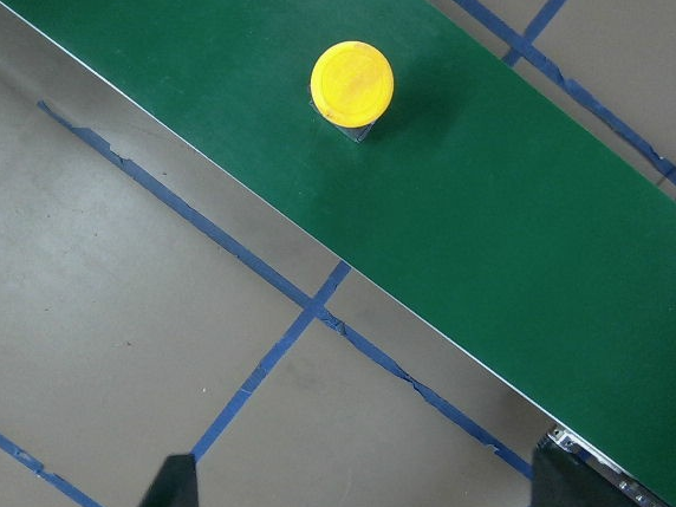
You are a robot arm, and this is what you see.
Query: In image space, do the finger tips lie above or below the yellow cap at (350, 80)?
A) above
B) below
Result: B
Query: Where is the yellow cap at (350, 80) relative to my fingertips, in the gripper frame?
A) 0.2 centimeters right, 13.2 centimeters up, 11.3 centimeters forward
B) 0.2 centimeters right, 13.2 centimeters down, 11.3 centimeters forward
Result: A
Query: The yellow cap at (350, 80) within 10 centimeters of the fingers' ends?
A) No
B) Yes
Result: A
